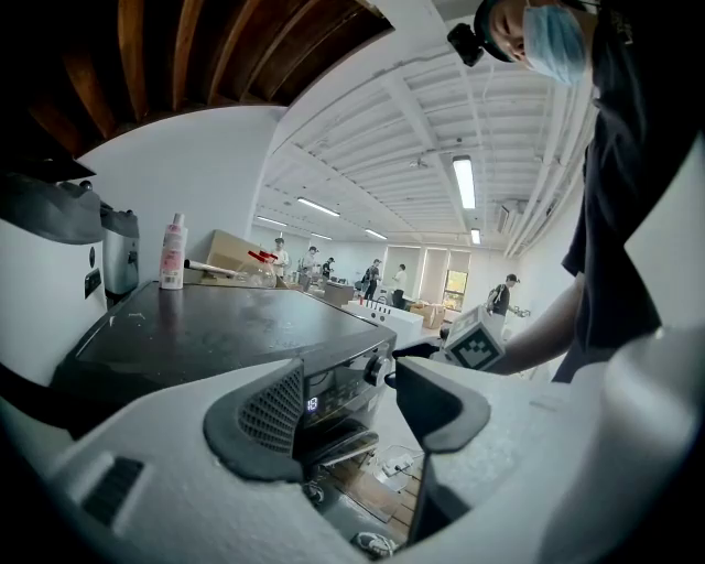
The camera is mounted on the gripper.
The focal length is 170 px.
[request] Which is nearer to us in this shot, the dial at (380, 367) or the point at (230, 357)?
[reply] It's the point at (230, 357).
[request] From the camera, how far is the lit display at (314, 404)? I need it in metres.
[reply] It's roughly 0.201 metres from the lens.
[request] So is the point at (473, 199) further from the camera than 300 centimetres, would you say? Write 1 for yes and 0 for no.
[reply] 0
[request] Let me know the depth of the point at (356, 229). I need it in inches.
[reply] Looks like 190.4 inches.
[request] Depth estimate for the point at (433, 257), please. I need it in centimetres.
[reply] The depth is 454.0 centimetres.
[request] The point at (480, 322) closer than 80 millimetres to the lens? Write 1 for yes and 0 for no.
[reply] 0
